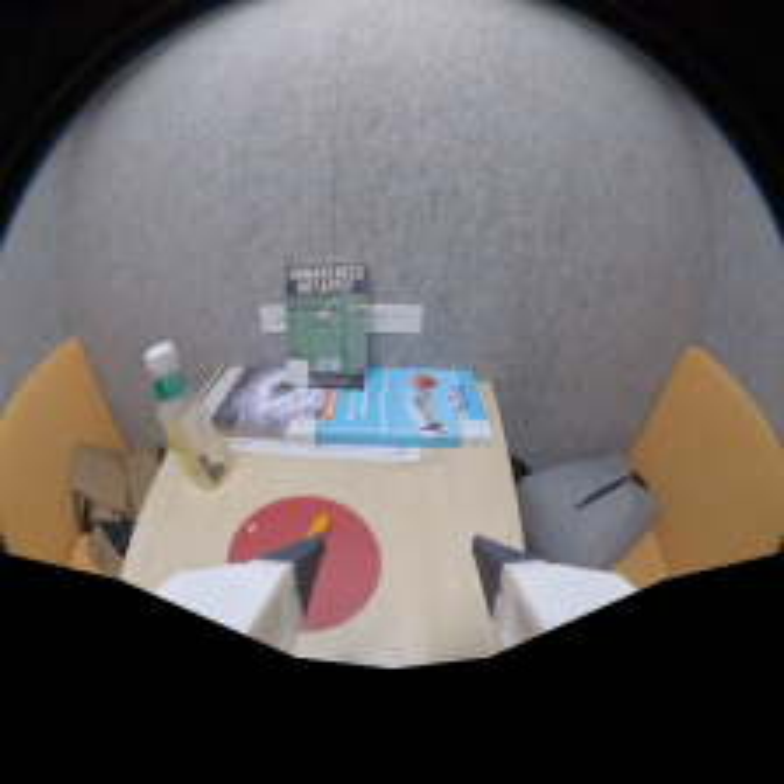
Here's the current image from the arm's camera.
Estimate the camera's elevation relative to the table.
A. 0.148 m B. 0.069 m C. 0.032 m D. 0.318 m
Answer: D. 0.318 m
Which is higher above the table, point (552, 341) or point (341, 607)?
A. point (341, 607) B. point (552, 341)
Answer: B. point (552, 341)
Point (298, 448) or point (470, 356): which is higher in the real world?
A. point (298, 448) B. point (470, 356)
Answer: B. point (470, 356)
